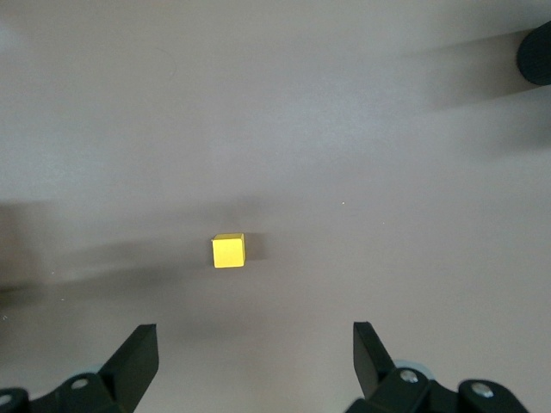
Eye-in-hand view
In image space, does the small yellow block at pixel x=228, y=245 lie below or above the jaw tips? above
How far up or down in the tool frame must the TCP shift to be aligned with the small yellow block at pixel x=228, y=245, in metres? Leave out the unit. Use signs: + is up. -0.049
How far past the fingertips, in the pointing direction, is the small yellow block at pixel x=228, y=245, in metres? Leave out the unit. 0.394
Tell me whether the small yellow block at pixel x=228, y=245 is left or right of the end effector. left
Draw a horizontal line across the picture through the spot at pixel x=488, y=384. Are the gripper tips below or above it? above
